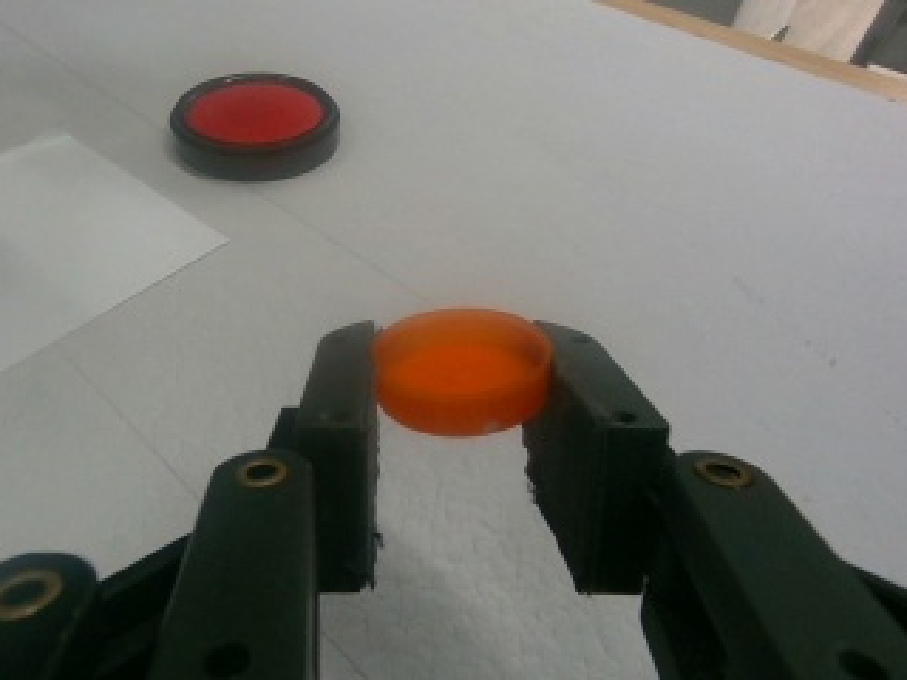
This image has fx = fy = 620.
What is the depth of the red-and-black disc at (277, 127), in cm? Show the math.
Real size ≈ 6.6 cm
Edge pixels: (171, 127), (338, 127)
Size in the image = 338 − 171 = 167 px
Depth = focal length × real size / size in the image = 620 × 6.6 / 167 = 24.5 cm
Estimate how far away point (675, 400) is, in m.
0.176
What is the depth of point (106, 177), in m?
0.238
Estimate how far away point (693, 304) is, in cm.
20.5
